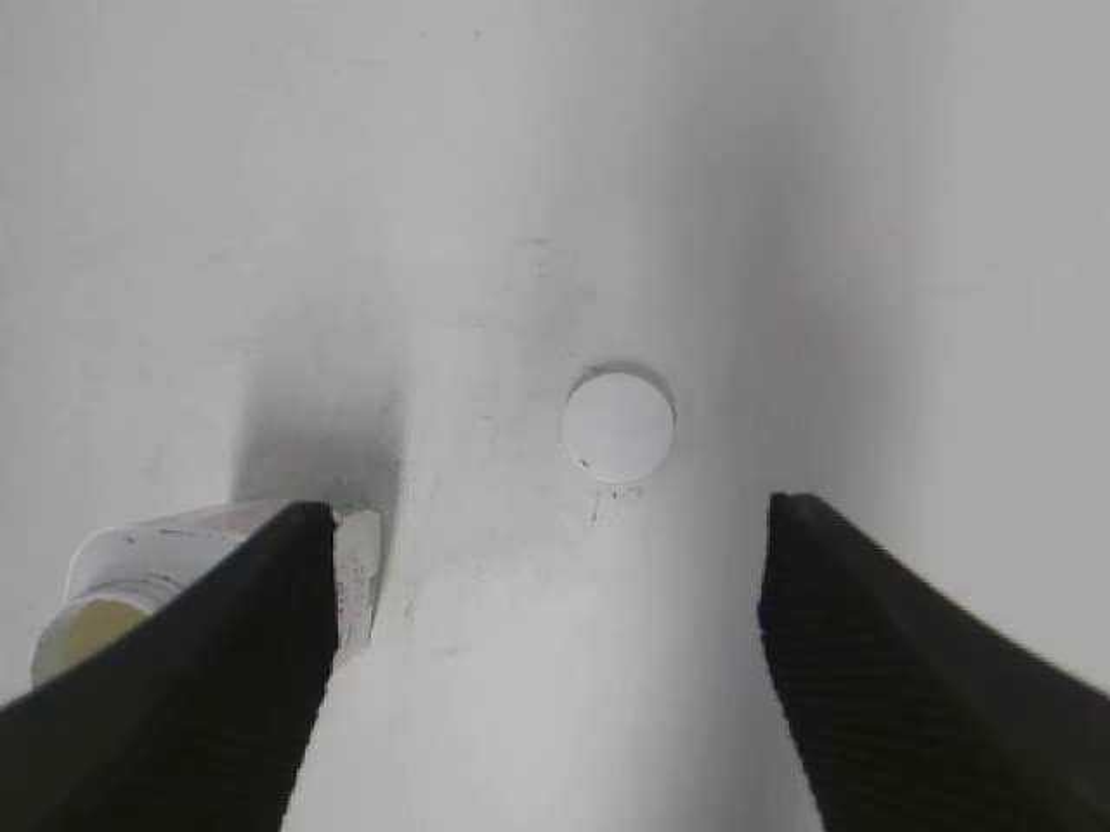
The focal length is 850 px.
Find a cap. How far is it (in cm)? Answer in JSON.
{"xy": [620, 425], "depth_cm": 29.7}
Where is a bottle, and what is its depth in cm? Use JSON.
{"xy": [130, 581], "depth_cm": 20.3}
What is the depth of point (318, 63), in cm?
30.7
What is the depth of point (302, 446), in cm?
31.0
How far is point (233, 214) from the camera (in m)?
0.310
